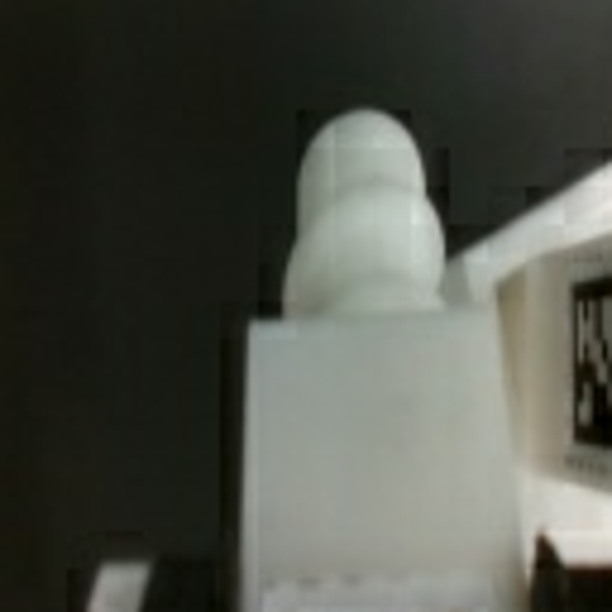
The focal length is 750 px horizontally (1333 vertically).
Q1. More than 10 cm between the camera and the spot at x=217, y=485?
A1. Yes.

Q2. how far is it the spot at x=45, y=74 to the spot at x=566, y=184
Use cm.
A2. About 14.6 cm.

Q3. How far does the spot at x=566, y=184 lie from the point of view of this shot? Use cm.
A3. About 21.7 cm.

